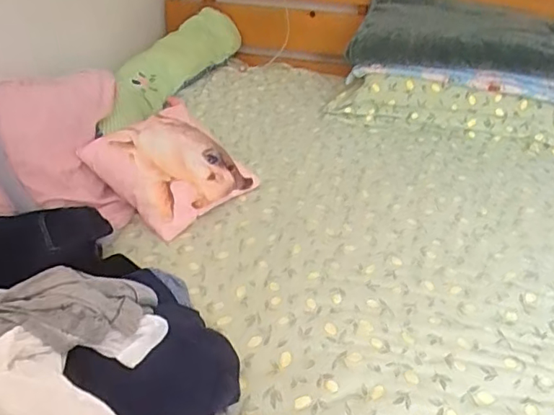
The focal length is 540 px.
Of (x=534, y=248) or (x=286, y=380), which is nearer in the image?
(x=286, y=380)

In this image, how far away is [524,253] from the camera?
1.141 meters

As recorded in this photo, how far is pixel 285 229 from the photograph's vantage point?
1.173 metres

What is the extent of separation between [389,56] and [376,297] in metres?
0.799

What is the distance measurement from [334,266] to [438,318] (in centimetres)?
22.3

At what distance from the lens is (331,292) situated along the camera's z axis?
3.325 ft

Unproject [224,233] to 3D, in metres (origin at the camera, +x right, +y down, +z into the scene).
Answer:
(-0.111, 0.056, 1.151)

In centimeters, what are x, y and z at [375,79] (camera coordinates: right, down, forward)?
(28.5, -37.1, 156.6)

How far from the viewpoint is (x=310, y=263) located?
108.3cm

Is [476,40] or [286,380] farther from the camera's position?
[476,40]

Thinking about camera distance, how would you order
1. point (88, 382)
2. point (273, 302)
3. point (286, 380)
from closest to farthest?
point (88, 382) < point (286, 380) < point (273, 302)

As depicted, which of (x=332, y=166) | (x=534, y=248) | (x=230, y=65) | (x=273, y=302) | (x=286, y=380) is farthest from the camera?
(x=230, y=65)

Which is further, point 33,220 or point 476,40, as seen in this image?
point 476,40

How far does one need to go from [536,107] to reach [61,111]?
46.89 inches

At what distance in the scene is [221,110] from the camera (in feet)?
5.458

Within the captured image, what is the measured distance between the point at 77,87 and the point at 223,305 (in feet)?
1.812

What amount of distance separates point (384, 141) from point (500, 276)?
0.582 metres

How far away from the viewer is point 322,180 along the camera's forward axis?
1.356 meters

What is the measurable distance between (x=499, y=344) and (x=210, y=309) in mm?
508

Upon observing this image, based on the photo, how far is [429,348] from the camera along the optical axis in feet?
2.985

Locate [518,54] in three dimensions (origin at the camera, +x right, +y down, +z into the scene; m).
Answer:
(0.626, -0.398, 1.402)

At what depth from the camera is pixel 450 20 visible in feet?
4.838

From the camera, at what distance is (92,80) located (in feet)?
3.699
